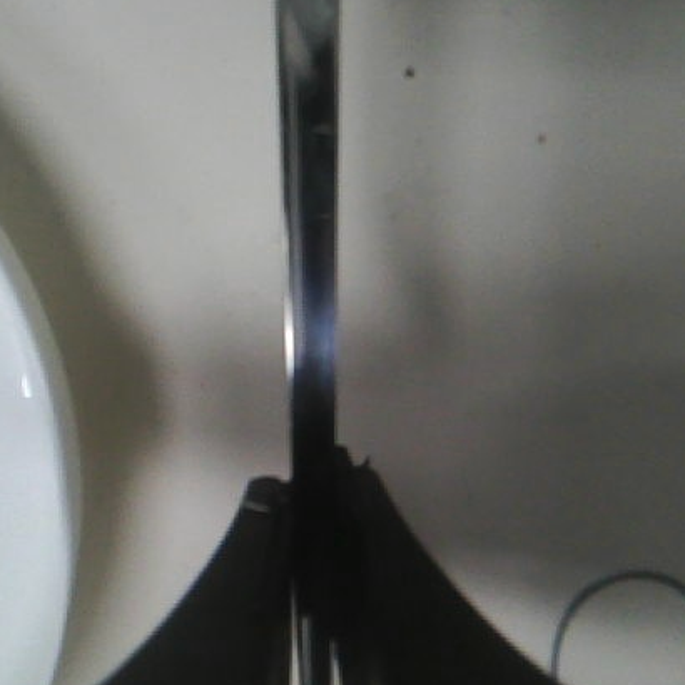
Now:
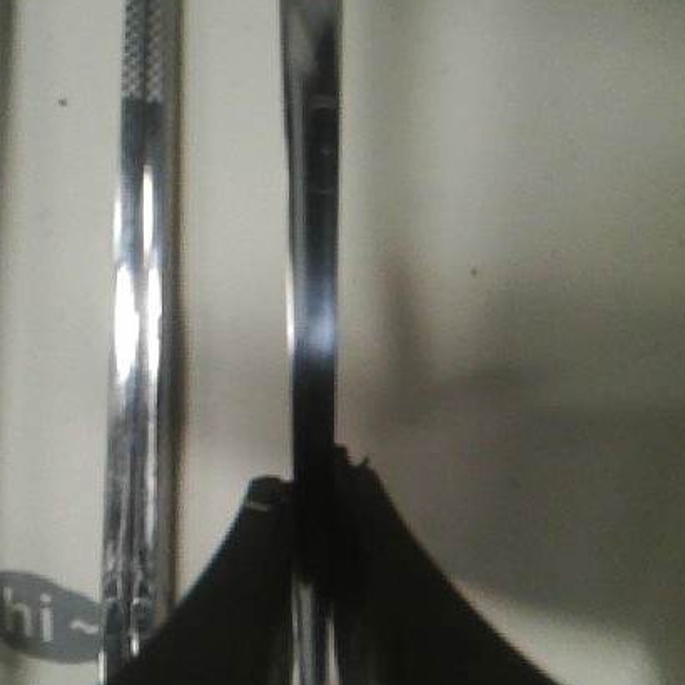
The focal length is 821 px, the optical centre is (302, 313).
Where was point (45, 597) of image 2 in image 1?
hidden
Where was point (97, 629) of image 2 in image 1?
hidden
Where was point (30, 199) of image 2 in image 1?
[371, 184]
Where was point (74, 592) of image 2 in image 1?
hidden
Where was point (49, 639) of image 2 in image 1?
hidden
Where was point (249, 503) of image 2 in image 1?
on the gripper
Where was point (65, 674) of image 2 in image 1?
out of view
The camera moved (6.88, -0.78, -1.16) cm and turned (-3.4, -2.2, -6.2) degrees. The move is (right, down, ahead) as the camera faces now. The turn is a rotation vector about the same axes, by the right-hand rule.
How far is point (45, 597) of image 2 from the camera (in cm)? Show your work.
Same point in image 1: hidden, so can't triangulate
Depth by eye ≈ 16.4 cm
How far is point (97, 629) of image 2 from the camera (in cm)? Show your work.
Same point in image 1: hidden, so can't triangulate
Depth by eye ≈ 16.2 cm
